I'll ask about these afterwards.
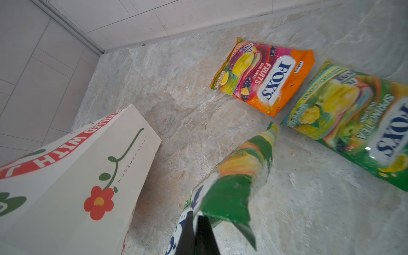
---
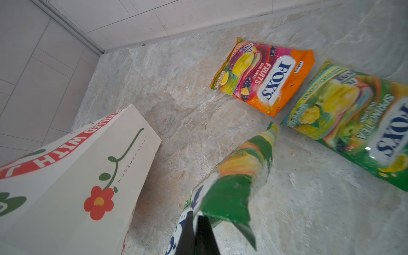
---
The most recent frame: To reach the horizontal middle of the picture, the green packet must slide left.
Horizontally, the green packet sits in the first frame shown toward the right.
